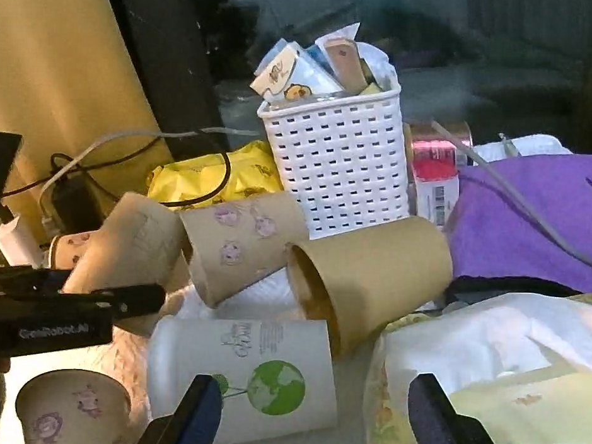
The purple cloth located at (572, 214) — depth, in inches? 8.6 in
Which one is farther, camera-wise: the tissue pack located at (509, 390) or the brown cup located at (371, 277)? The brown cup
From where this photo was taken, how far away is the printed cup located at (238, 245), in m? 0.242 m
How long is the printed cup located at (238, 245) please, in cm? 8.1 cm
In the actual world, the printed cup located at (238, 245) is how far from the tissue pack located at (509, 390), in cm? 17.9 cm
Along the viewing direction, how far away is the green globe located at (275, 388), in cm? 16.3 cm
